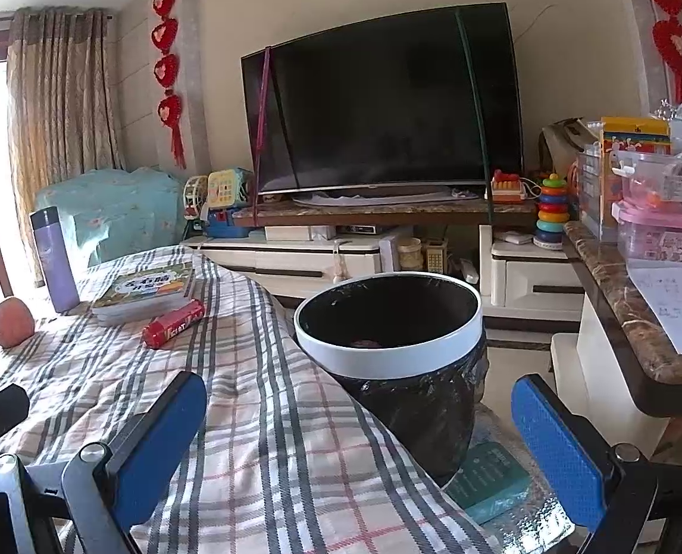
How far into the scene is the surface at (x=358, y=129), counting from the camera? 137.0 centimetres.
Roughly how far is the white-rimmed bin at (x=389, y=331) from the surface at (x=281, y=67) in the actual scene? (Use skip if it's out of view.) 136.8 centimetres.
depth of the surface at (x=228, y=421) 26.0 centimetres.
